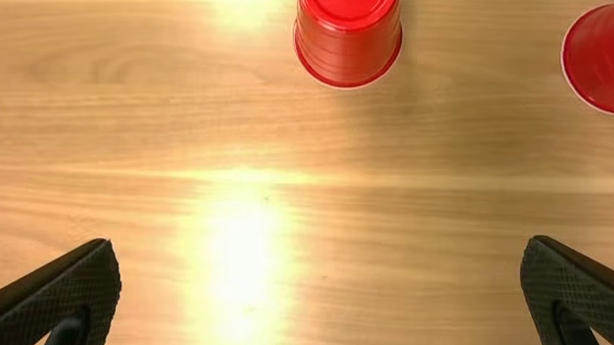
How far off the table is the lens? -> 36.8 cm.
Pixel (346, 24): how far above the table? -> 10.8 cm.
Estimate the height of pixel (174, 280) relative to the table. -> 0.0 cm.
